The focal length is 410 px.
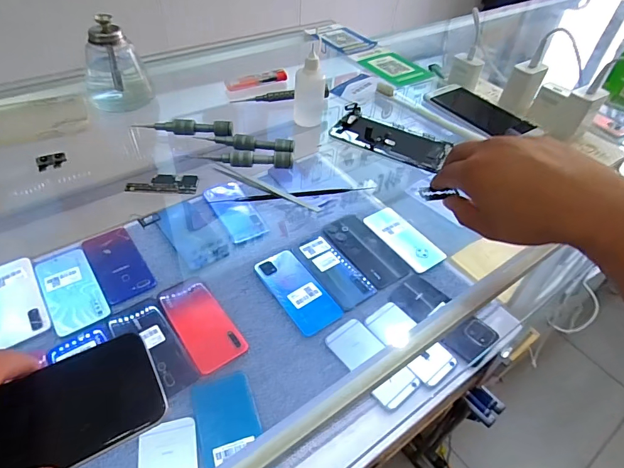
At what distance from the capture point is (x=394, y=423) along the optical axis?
53.1 cm

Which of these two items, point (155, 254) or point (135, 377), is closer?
point (135, 377)

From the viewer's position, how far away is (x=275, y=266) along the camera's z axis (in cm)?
67.9

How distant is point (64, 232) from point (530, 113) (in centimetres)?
80.2

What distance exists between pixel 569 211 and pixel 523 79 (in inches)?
12.65

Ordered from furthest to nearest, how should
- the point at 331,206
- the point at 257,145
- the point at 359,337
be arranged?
the point at 331,206
the point at 359,337
the point at 257,145

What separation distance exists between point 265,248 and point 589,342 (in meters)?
0.903

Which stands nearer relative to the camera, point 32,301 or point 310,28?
point 32,301

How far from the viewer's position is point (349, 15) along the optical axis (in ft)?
5.922

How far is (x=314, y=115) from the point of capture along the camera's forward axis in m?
0.481

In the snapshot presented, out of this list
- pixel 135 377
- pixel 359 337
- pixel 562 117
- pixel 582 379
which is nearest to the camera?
pixel 135 377

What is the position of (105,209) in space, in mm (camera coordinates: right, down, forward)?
(-408, -48, 801)

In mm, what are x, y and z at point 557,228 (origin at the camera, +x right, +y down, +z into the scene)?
(178, -4, 295)

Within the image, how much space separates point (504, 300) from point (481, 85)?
1.166 ft

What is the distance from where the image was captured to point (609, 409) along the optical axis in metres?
1.066

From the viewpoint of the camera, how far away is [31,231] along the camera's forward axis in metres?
0.744

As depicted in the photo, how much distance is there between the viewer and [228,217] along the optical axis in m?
0.755

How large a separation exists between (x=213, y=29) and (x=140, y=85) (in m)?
1.207

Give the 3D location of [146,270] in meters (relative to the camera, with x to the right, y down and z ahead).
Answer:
(-0.268, 0.060, 0.658)

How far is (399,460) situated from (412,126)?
91.7cm

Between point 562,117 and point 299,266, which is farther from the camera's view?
point 299,266

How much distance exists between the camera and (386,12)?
6.026 feet

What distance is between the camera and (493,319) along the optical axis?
626 mm
